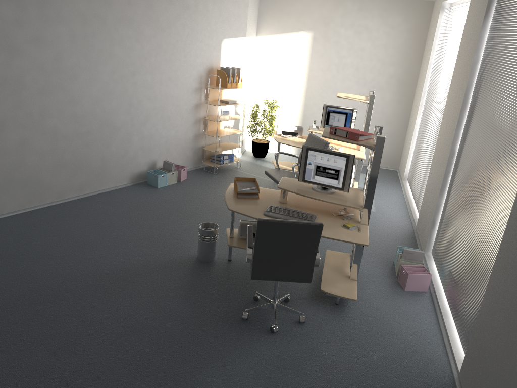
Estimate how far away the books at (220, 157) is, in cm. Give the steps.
Edges: (210, 158), (233, 155)
Real size ≈ 40.4 cm
Size in the image = √((233 − 210)² + (158 − 155)²) = 23 px
Focal length ≈ 450 px
Depth = focal length × real size / size in the image = 450 × 40.4 / 23 = 790.4 cm
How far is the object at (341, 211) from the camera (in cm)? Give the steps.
Edges: (332, 213), (347, 210)
Real size ≈ 15.1 cm
Size in the image = √((347 − 332)² + (213 − 210)²) = 15 px
Depth = focal length × real size / size in the image = 450 × 15.1 / 15 = 453.0 cm
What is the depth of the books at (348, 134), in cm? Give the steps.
Edges: (329, 129), (373, 138)
Real size ≈ 41.3 cm
Size in the image = √((373 − 329)² + (138 − 129)²) = 45 px
Depth = focal length × real size / size in the image = 450 × 41.3 / 45 = 413.0 cm
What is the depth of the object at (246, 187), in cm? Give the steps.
Edges: (234, 187), (259, 187)
Real size ≈ 25.8 cm
Size in the image = 259 − 234 = 25 px
Depth = focal length × real size / size in the image = 450 × 25.8 / 25 = 464.4 cm
